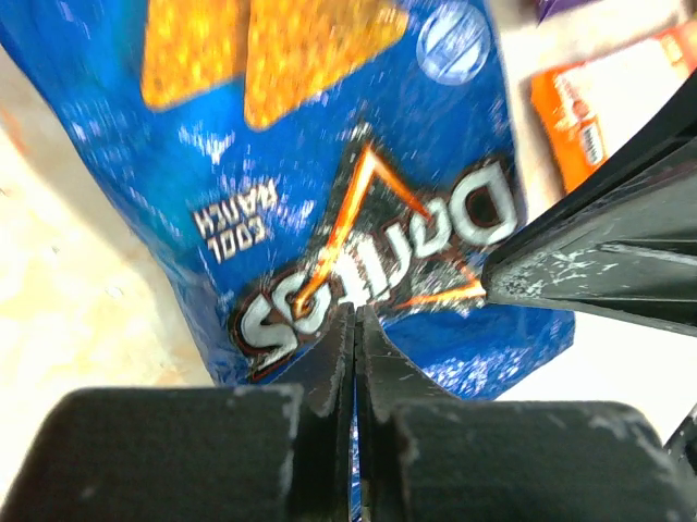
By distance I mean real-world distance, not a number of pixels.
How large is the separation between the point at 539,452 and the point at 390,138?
0.489ft

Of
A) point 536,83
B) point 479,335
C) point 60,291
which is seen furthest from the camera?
point 536,83

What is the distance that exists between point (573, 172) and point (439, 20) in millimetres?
129

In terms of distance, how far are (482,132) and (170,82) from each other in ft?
0.391

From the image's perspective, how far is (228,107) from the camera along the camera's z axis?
0.476 ft

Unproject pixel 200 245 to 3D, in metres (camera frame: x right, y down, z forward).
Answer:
(-0.049, -0.005, 0.135)

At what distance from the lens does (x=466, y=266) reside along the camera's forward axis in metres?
0.185

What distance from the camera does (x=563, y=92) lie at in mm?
237

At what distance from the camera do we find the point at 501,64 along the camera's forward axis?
175 millimetres

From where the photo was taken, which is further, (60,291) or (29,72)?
(60,291)

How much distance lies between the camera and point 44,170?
13.9 cm

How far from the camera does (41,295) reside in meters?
0.140

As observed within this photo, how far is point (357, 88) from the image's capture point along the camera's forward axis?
16.2cm

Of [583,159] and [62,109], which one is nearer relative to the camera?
[62,109]

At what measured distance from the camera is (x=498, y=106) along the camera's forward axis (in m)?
0.177

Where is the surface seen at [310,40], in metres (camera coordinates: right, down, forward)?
(-0.016, -0.082, 0.157)

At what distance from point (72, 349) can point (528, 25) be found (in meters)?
0.269

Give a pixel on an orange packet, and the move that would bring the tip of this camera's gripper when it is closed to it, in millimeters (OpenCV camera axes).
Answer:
(583, 114), offset (129, -103, 90)
